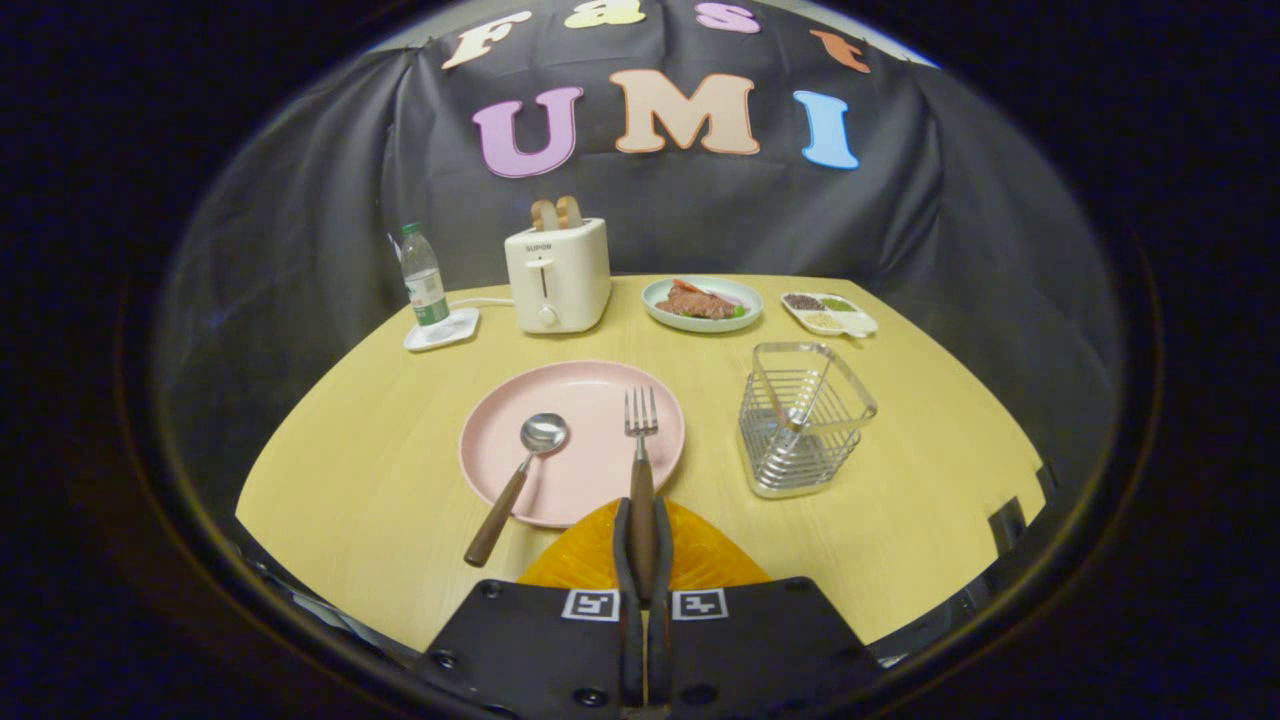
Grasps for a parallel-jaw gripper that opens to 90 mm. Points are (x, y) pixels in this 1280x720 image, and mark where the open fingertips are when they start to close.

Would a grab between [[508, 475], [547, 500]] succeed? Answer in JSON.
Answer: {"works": true}

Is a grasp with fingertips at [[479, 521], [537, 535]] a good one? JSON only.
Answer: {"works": true}

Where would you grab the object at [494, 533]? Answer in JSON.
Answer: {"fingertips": [[484, 514], [538, 522]]}

